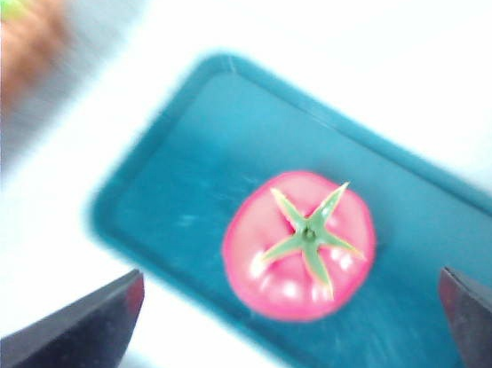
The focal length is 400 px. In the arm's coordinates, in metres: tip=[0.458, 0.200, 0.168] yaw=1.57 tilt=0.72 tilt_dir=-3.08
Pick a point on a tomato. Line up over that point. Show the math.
Tomato: pixel (299, 246)
Where the gripper would land: (300, 299)
Gap right in the image: about -0.001 m
Gap up in the image: about 0.023 m
Image right, in the arm's axes = (cos(yaw), sin(yaw)) = (cos(1.57), sin(1.57)) = (0.001, 1.000)
Image up, in the arm's axes = (-sin(yaw), cos(yaw)) = (-1.000, 0.001)
Move = gap right * image right + gap up * image up = -0.001 * (0.001, 1.000) + 0.023 * (-1.000, 0.001) = (-0.023, -0.001) m
Goal = tip + move = (0.458, 0.200) + (-0.023, -0.001) = (0.435, 0.199) m
Length of the move = sqrt((-0.023)^2 + (-0.001)^2) = 0.023 m
Lined up to begin with (within 0.02 m)? 0.023 >= 0.02, so no
